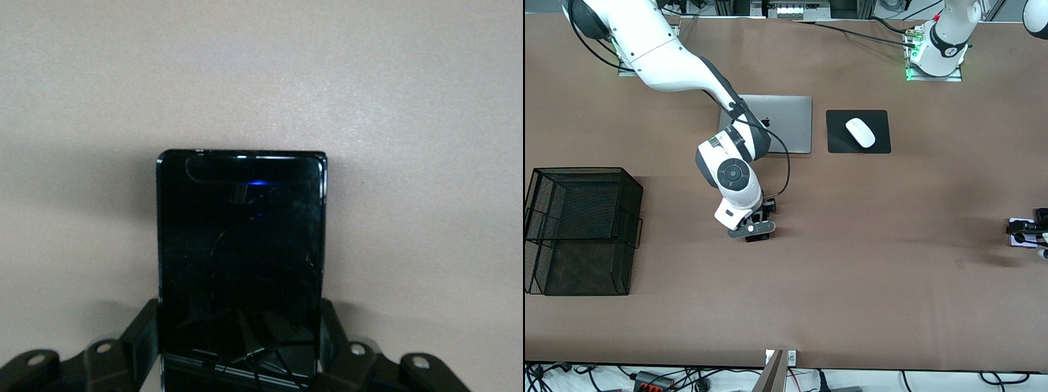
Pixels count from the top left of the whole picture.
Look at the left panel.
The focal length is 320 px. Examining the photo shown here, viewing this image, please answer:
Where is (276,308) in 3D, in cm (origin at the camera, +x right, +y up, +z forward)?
(0.5, -4.8, 13.6)

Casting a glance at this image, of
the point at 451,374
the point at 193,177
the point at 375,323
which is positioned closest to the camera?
the point at 451,374

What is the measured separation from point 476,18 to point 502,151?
58 mm

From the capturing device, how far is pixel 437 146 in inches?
5.47

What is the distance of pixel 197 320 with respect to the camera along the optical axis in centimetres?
13.8

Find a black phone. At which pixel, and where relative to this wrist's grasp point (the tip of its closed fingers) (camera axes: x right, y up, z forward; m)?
(241, 245), offset (0.002, 0.040, -0.031)

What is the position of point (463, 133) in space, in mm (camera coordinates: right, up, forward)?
(88, 28, 138)

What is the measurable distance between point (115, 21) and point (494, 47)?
16.2 centimetres

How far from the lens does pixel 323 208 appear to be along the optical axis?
0.130 metres

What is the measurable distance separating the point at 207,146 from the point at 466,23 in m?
0.122

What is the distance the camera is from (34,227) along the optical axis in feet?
0.489

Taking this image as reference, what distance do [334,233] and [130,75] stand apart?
0.378ft

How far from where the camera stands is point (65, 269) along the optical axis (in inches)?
5.97

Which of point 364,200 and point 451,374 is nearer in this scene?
point 451,374

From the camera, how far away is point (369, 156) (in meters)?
0.140

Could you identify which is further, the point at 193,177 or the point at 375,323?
the point at 375,323

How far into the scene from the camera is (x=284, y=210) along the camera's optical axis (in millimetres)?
130

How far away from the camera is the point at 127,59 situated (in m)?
0.137
